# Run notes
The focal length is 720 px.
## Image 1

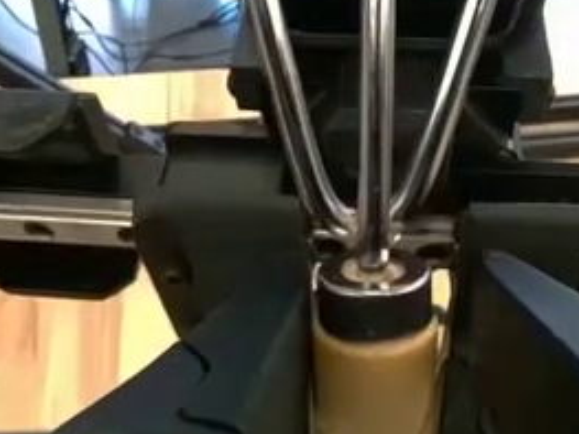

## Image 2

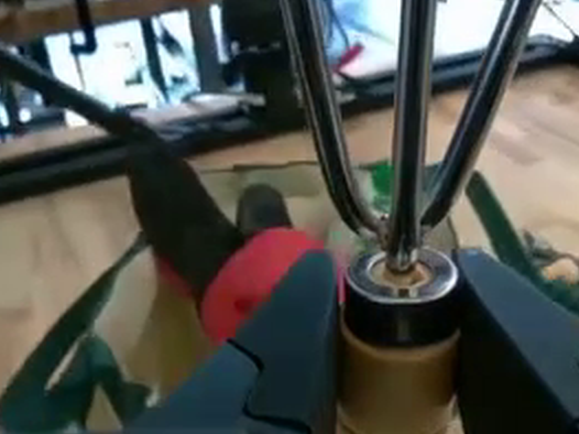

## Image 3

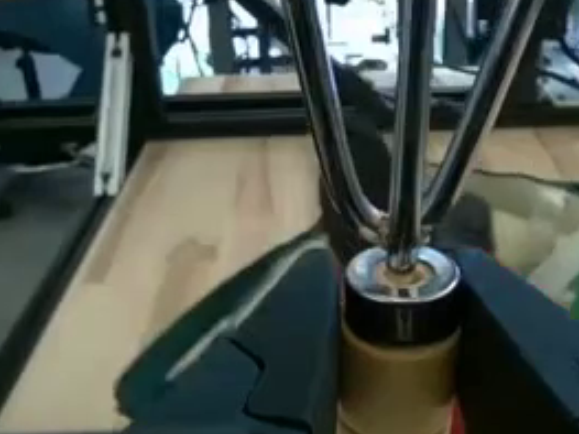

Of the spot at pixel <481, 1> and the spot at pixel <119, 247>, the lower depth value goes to the spot at pixel <119, 247>.
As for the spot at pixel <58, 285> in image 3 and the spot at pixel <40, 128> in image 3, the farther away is the spot at pixel <40, 128> in image 3.
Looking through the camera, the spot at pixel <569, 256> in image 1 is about 111 mm away.
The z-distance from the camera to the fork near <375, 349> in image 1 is 89 mm.
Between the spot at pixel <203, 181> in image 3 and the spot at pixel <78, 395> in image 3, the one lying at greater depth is the spot at pixel <203, 181> in image 3.
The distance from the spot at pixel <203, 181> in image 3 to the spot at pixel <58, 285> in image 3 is 166 mm.
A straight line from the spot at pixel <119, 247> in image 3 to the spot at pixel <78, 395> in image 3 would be 150 mm long.
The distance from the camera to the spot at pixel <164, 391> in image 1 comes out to 68 mm.
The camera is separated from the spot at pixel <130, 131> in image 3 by 685 mm.
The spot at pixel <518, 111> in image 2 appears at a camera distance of 738 mm.
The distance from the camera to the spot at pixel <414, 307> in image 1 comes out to 89 mm.
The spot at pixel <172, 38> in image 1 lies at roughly 2192 mm from the camera.
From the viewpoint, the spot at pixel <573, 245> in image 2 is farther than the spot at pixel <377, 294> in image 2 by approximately 420 mm.
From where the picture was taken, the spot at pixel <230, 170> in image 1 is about 125 mm away.
